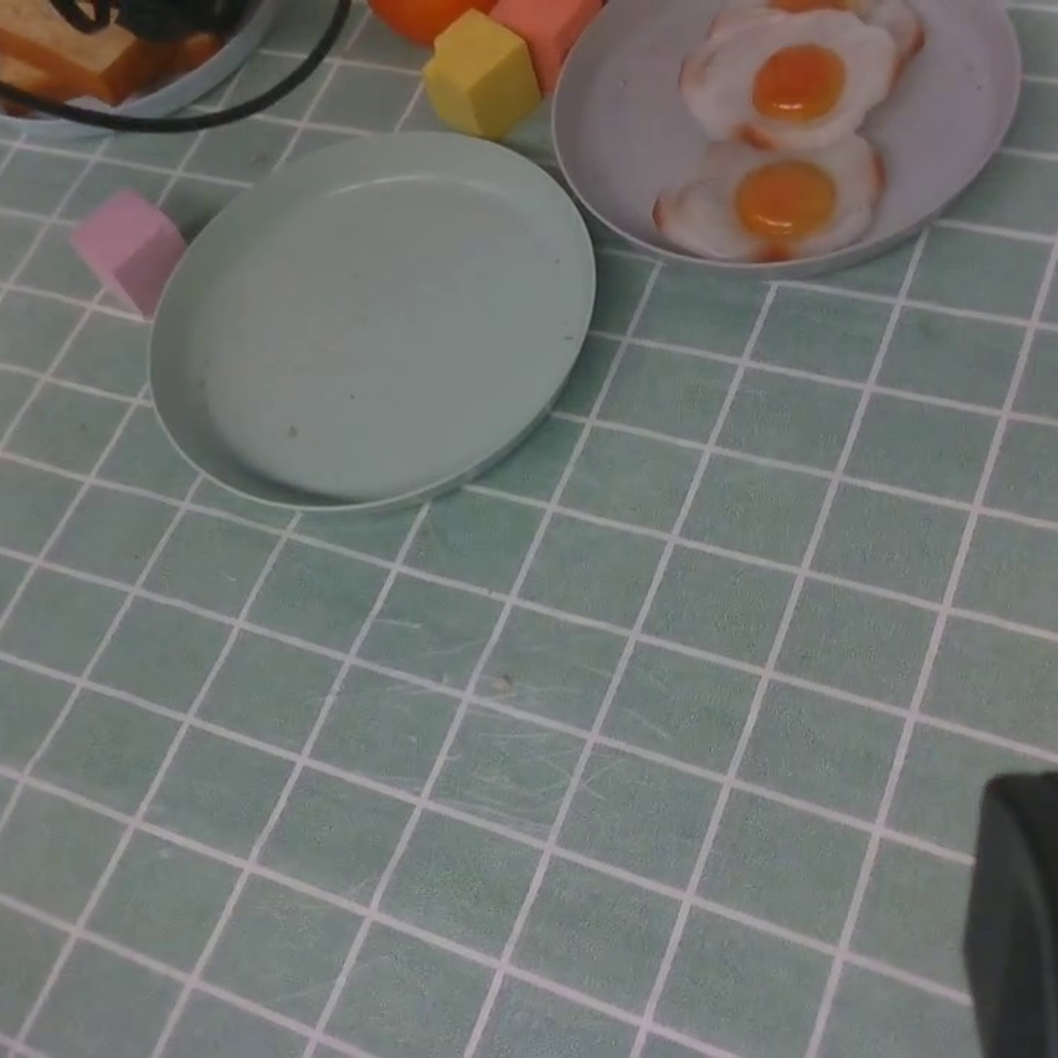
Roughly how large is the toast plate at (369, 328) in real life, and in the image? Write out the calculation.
True span ~ 18.6 cm
Edge pixels: (155, 321), (588, 321)
Span in the image = 588 - 155 = 433 px
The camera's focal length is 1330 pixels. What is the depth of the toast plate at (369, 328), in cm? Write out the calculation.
Depth = focal length * true span / span in the image = 1330 * 18.6 / 433 = 57.1 cm
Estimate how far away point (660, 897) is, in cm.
42.6
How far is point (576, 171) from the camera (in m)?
0.562
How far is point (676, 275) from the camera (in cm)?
54.4
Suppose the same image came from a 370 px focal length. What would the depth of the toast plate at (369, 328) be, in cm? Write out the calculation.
Depth = focal length * true span / span in the image = 370 * 18.6 / 433 = 15.9 cm
